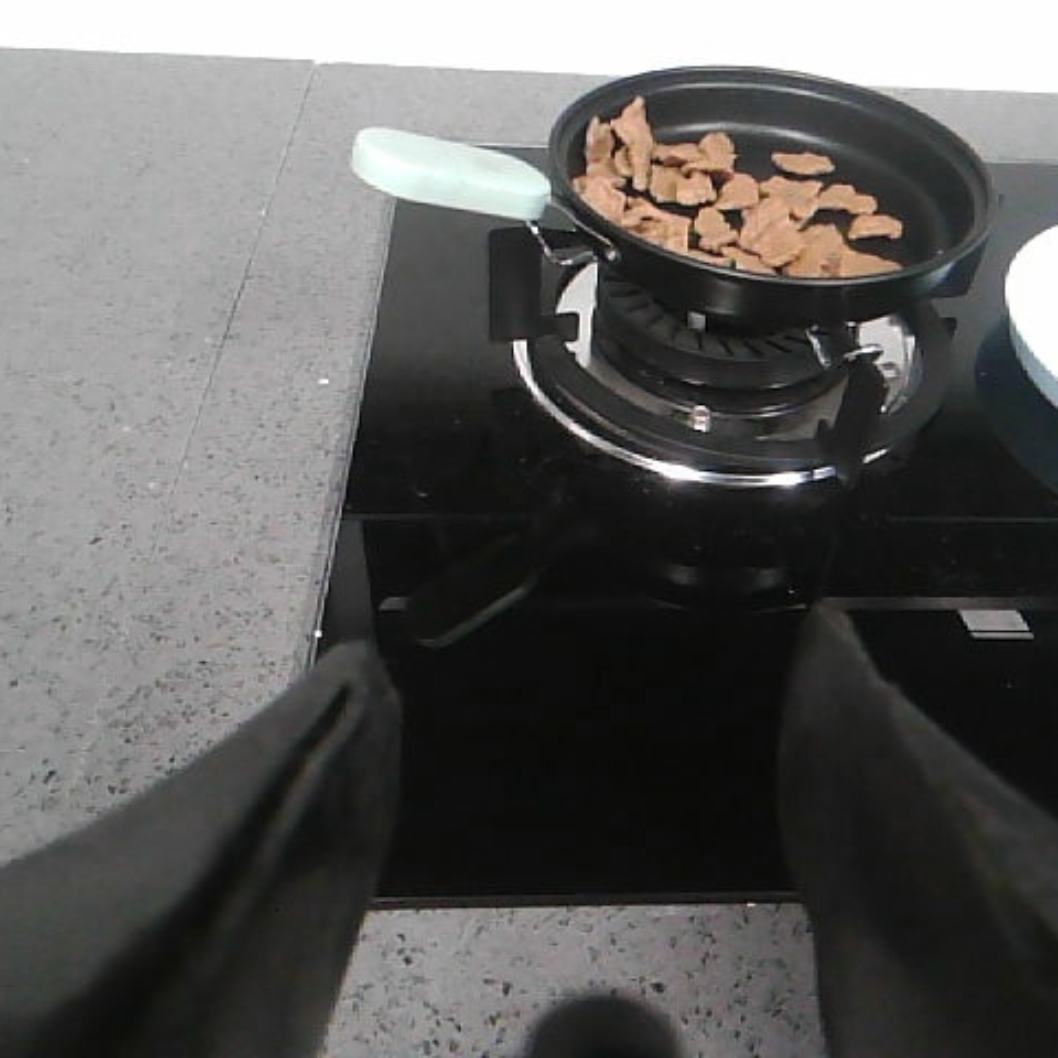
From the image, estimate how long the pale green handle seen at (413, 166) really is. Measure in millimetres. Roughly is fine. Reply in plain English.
around 62 millimeters
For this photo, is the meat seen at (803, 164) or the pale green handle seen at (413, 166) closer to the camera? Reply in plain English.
The closer one is the pale green handle.
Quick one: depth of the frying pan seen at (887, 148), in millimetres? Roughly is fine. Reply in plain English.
It's 445 millimeters away.
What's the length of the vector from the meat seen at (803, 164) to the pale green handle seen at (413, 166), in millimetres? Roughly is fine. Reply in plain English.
It's about 191 millimeters.
